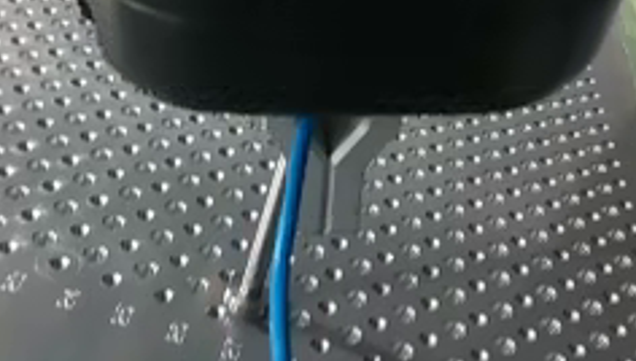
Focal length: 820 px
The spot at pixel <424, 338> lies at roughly 0.318 metres from the camera.
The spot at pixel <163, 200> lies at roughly 0.337 metres from the camera.
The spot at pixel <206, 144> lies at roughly 0.378 metres from the camera.
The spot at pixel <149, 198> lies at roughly 0.336 metres from the camera.
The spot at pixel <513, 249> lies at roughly 0.376 metres from the camera.
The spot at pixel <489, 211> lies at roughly 0.396 metres from the camera.
